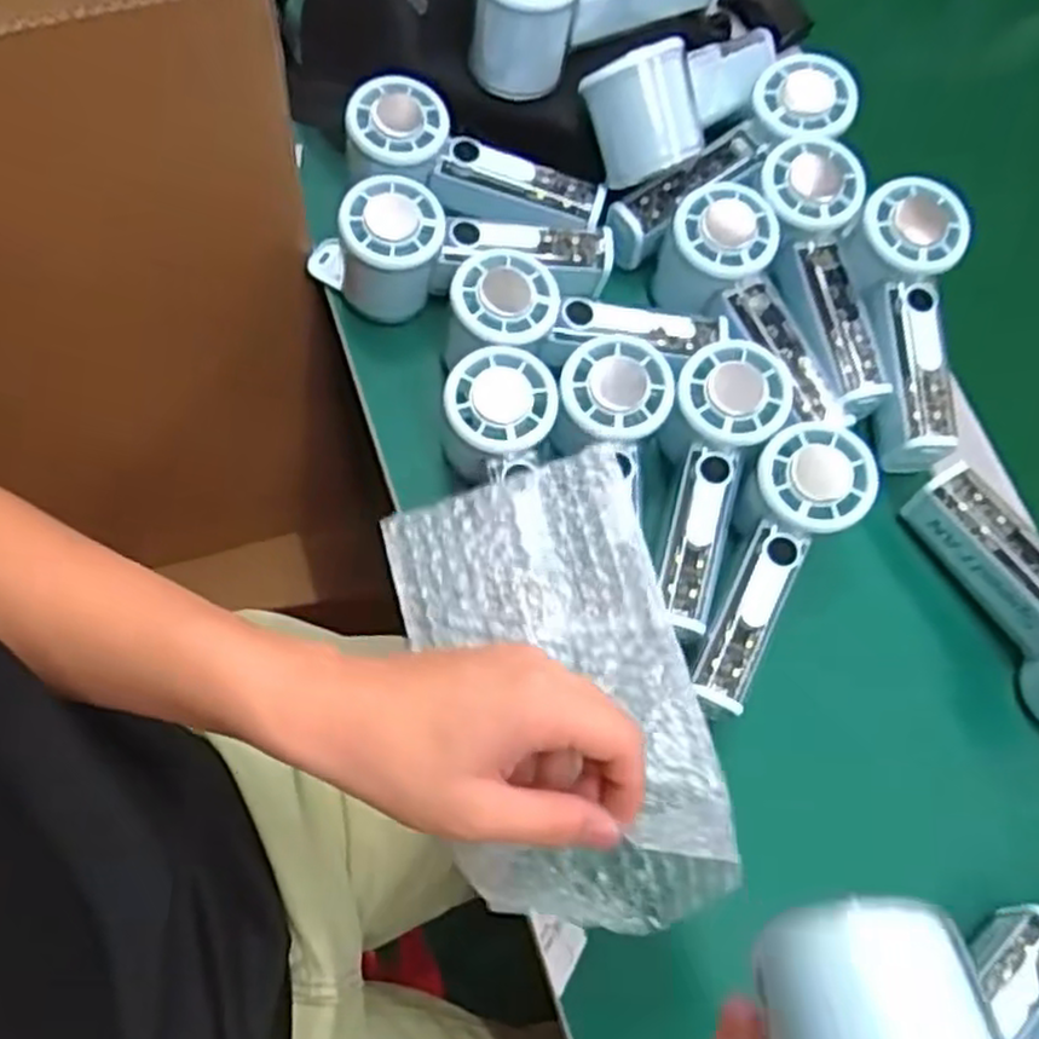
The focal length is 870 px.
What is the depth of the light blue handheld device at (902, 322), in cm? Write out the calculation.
Edges: (912, 176), (891, 474)
Real span ≈ 16.5 cm
Span in the image = √((912 - 891)² + (474 - 176)²) = 299 px
Depth = focal length · real span / span in the image = 870 · 16.5 / 299 = 48.0 cm
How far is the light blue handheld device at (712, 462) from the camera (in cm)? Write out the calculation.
Edges: (773, 355), (669, 618)
Real span ≈ 14.9 cm
Span in the image = √((773 - 669)² + (618 - 355)²) = 283 px
Depth = focal length · real span / span in the image = 870 · 14.9 / 283 = 45.8 cm
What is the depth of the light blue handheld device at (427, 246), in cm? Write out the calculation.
Edges: (338, 223), (601, 292)
Real span ≈ 15.8 cm
Span in the image = √((601 - 338)² + (292 - 223)²) = 272 px
Depth = focal length · real span / span in the image = 870 · 15.8 / 272 = 50.5 cm
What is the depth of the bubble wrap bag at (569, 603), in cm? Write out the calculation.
Edges: (483, 484), (633, 935)
Real span ≈ 21.3 cm
Span in the image = √((633 - 483)² + (935 - 484)²) = 475 px
Depth = focal length · real span / span in the image = 870 · 21.3 / 475 = 39.0 cm
